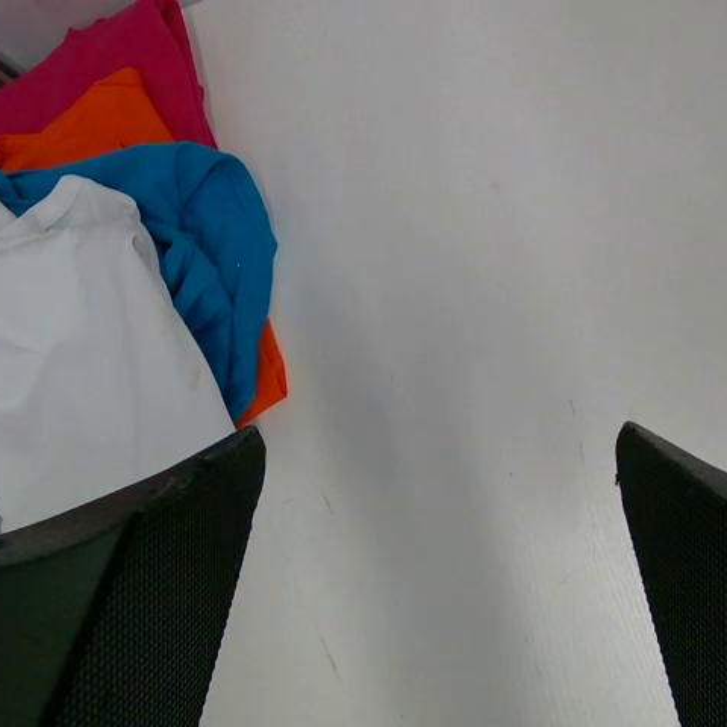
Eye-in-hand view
Q1. Gripper fingertips to the orange t-shirt at (114,117), straight line: more than 0.26 meters?
A) No B) Yes
A1. B

Q2. Can you tell me whether moving the gripper 0.1 meters forward would leave its fingertips short of the blue t-shirt at (199,197)?
A) No B) Yes
A2. B

Q3. Would the blue t-shirt at (199,197) have to shift to the right or to the left to be centred horizontally in the shot?
A) left B) right
A3. B

Q4. To get to the pink t-shirt at (144,37), what vertical direction in the photo does the blue t-shirt at (199,197) need to move in?
A) up B) down
A4. A

Q5. Looking at the image, is the pink t-shirt at (144,37) to the left or to the right of the gripper's fingertips?
A) left B) right
A5. A

